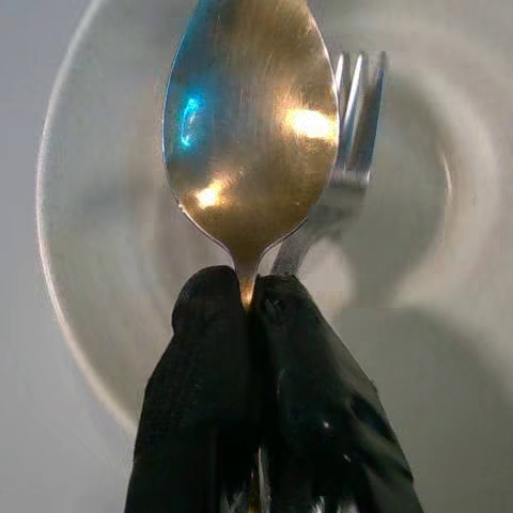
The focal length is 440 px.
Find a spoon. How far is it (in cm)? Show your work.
Location: (251, 120)
Edge pixels: (165, 153), (336, 153)
Span in the image = 336 − 165 = 171 px
Physical span ≈ 4.1 cm
Depth = focal length × physical span / span in the image = 440 × 4.1 / 171 = 10.5 cm
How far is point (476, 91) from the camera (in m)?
0.128
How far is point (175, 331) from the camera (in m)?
0.079
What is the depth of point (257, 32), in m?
0.099
